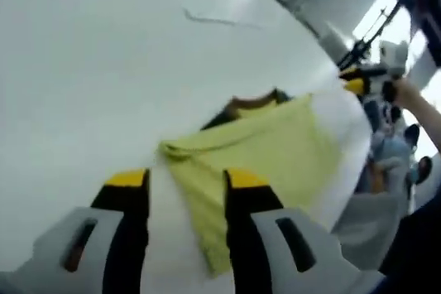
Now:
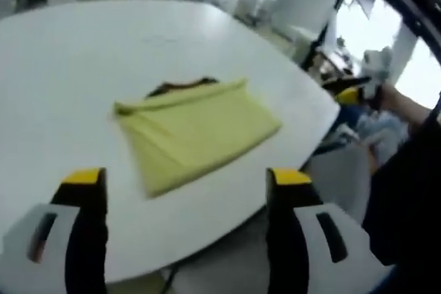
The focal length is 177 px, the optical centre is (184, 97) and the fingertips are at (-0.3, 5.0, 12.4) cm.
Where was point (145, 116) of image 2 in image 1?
[203, 161]
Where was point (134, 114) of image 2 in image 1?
[189, 160]
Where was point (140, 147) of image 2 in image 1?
[195, 207]
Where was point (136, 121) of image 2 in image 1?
[191, 171]
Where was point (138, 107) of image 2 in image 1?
[195, 149]
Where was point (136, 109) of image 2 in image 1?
[193, 154]
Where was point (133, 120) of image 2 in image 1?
[188, 169]
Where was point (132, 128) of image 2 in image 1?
[187, 182]
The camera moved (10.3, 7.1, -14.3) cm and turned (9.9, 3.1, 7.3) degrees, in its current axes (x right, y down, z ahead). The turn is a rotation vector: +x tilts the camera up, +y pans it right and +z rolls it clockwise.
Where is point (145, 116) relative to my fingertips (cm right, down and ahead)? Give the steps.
Match in image 1: (203, 161)
Lens distortion: small
Corrected for the turn = (203, 161) rotated by (-9.9, -3.1, -7.3) degrees = (205, 195)
Shift in y = 195 - 116 = 79 px
Pixels from centre = 195 - 97 = 98 px
Depth = (focal length * move down - pixels from centre * move ahead) / shift = (177 * 7.1 - 98 * (-14.3)) / 79 = (1256.7 - (-1401.4)) / 79 = 2658.1 / 79 = 33.6 cm
Right of the camera ≈ -7.7 cm
Down from the camera ≈ 3.8 cm
From the fingertips = (right, down, depth) - fingertips = (-7.7, 3.8, 33.6) - (-0.3, 5.0, 12.4) = (-7.4, -1.2, 21.2) cm
Would the fingertips close on that exact spot? no
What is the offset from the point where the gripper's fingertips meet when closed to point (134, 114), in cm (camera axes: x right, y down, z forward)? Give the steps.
Match in image 1: (189, 160)
Lens distortion: small
Corrected for the turn = (189, 160) rotated by (-9.9, -3.1, -7.3) degrees = (190, 196)
Shift in y = 196 - 114 = 82 px
Pixels from centre = 196 - 97 = 99 px
Depth = (focal length * move down - pixels from centre * move ahead) / shift = (177 * 7.1 - 99 * (-14.3)) / 82 = (1256.7 - (-1415.7)) / 82 = 2672.4 / 82 = 32.6 cm
Right of the camera ≈ -9.6 cm
Down from the camera ≈ 3.4 cm
From the fingertips = (right, down, depth) - fingertips = (-9.6, 3.4, 32.6) - (-0.3, 5.0, 12.4) = (-9.3, -1.6, 20.2) cm
Would the fingertips close on that exact spot? no
